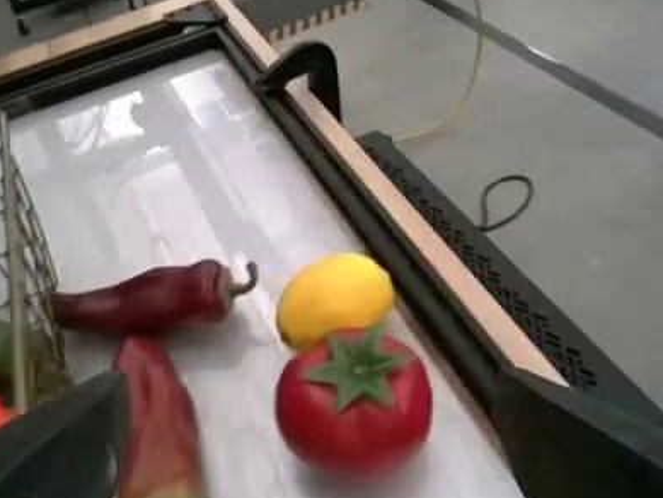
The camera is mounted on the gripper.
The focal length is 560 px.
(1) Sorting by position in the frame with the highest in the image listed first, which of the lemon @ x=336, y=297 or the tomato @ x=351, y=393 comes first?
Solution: the lemon
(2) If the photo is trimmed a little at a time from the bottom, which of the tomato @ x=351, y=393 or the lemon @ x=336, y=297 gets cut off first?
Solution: the tomato
